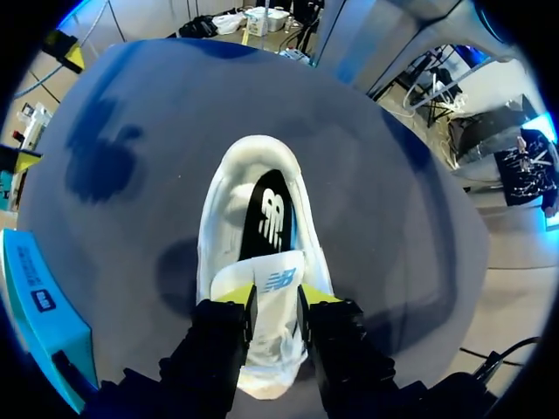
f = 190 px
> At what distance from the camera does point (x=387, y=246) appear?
9.6 inches.
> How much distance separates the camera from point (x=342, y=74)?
19.1 inches.
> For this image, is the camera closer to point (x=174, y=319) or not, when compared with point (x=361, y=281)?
Yes.
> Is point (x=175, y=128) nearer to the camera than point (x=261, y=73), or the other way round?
Point (x=175, y=128).
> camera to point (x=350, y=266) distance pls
9.1 inches.
